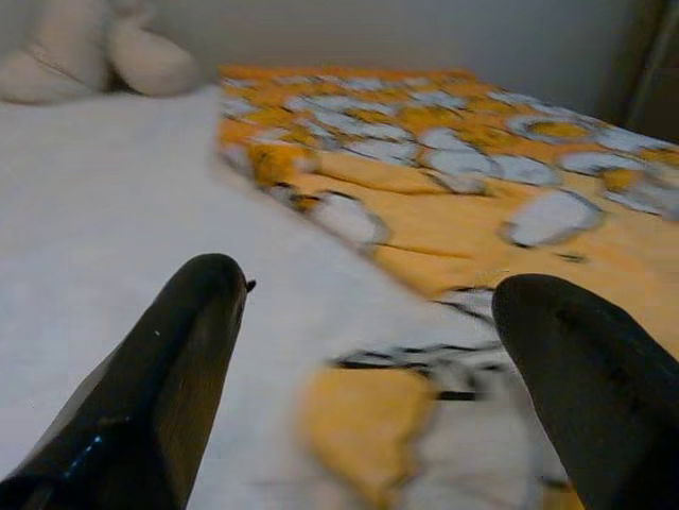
- If you measured straight from the spot at pixel (457, 258) to the spot at pixel (568, 446) with a ruler, what would you get in m?
- 0.361 m
- Does the spot at pixel (82, 114) sit beyond the 0.6 m mark from the camera?
- Yes
- What's the depth of the spot at pixel (325, 189) in this frame in m?
- 0.544 m
- Find the distance between the spot at pixel (134, 343) and the camera. Use m.
- 0.067 m
- the depth at the spot at pixel (296, 408) in m?
- 0.314 m
- Estimate, in the real 3D scene, the distance from the spot at pixel (362, 109) to the spot at pixel (296, 408). Use m.
- 0.796 m
- Looking at this photo, what's the depth of the spot at pixel (362, 109) in m?
- 0.976 m
